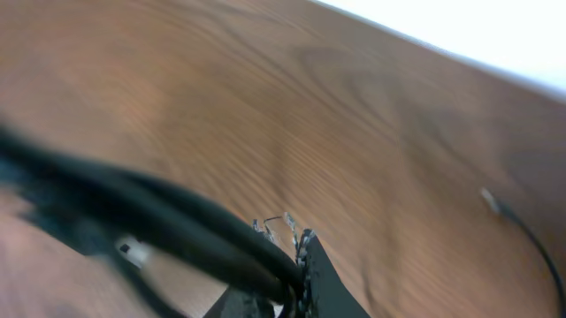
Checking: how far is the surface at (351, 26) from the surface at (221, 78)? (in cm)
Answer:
21.5 centimeters
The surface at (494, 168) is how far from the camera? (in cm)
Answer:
31.5 centimeters
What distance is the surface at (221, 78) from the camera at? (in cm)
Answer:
45.0 centimeters
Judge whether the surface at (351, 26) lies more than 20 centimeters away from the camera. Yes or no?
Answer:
yes
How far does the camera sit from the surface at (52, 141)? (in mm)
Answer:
473 millimeters
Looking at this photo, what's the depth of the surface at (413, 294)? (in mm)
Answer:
285 millimeters
